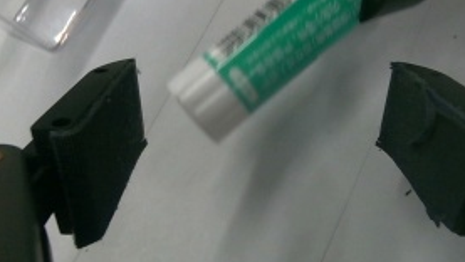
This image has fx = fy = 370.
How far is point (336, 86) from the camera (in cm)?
14.3
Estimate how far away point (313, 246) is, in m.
0.125
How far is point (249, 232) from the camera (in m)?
0.135
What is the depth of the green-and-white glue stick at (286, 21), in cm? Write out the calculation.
Actual span ≈ 2.3 cm
Edge pixels: (269, 1), (317, 57)
Span in the image = √((317 - 269)² + (57 - 1)²) = 74 px
Depth = focal length · actual span / span in the image = 370 · 2.3 / 74 = 11.5 cm
